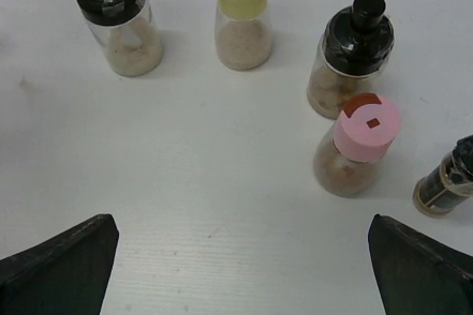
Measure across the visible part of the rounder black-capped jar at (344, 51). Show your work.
True size ≈ 5.8 cm
Opposite edges: (319, 39), (381, 70)
Size in the image = √((381 − 319)² + (70 − 39)²) = 69 px
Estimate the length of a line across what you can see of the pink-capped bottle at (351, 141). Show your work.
True size ≈ 4.8 cm
Opposite edges: (329, 131), (382, 157)
Size in the image = √((382 − 329)² + (157 − 131)²) = 59 px
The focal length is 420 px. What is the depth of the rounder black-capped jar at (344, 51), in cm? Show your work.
Distance = focal length × true size / size in the image = 420 × 5.8 / 69 = 35.3 cm
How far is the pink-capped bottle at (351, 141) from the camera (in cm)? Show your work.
Distance = focal length × true size / size in the image = 420 × 4.8 / 59 = 34.2 cm
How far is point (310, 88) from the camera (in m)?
0.429
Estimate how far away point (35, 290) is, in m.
0.093
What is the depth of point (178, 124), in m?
0.441
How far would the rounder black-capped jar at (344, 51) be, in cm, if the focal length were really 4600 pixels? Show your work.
Distance = focal length × true size / size in the image = 4600 × 5.8 / 69 = 386.7 cm
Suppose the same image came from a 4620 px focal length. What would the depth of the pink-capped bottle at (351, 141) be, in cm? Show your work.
Distance = focal length × true size / size in the image = 4620 × 4.8 / 59 = 375.9 cm
